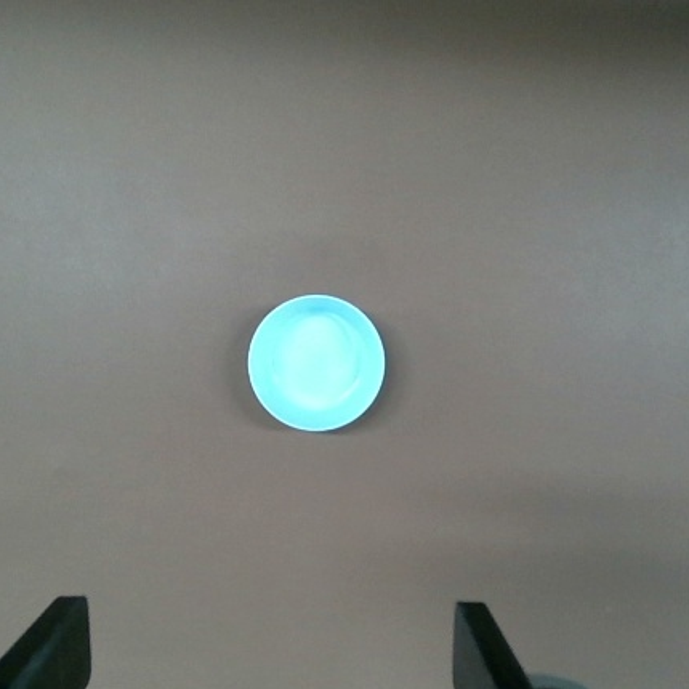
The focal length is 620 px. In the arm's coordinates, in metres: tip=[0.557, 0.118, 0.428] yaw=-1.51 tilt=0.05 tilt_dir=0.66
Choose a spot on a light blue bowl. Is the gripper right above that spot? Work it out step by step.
Light blue bowl: at (316, 361)
Spot straight below the gripper: (316, 420)
Gap right in the picture ≈ 0.000 m
Gap up in the picture ≈ 0.054 m
Picture right, in the arm's axes = (cos(yaw), sin(yaw)) = (cos(-1.51), sin(-1.51)) = (0.061, -0.998)
Picture up, in the arm's axes = (-sin(yaw), cos(yaw)) = (0.998, 0.061)
Move = gap right × picture right + gap up × picture up = 0.000 × (0.061, -0.998) + 0.054 × (0.998, 0.061) = (0.054, 0.003) m
Target = tip + move = (0.557, 0.118) + (0.054, 0.003) = (0.611, 0.121) m
Distance to move = √(0.054² + 0.003²) = 0.054 m
Lined up (within 0.02 m)? 0.054 ≥ 0.02, so no
